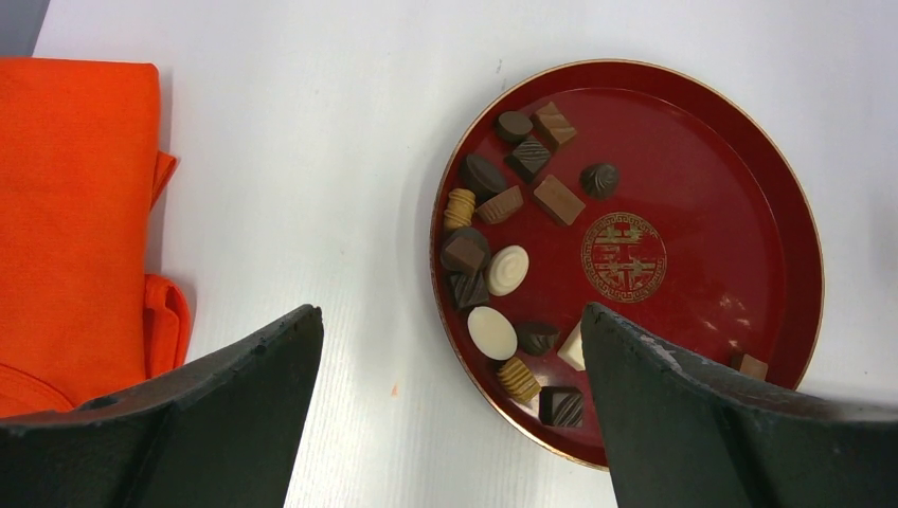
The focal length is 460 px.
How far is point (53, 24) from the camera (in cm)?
32.0
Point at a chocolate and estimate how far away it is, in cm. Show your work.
Location: (507, 269)
Endpoints: (508, 246), (508, 293)
Apparent span = 293 - 246 = 47 px
Real span ≈ 3.4 cm
Distance from the camera = focal length · real span / apparent span = 460 · 3.4 / 47 = 33.3 cm
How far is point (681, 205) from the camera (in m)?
0.36
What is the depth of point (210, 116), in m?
0.33
